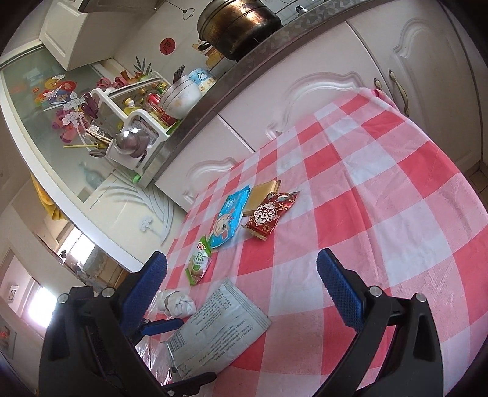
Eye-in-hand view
**Cropping slivers off the image's lower edge, which object is lost sooner, the red snack wrapper or the white tissue?**
the white tissue

**Shifting the red snack wrapper which way, right or left in the camera view, would widen the horizontal gap between it and the white tissue?**
right

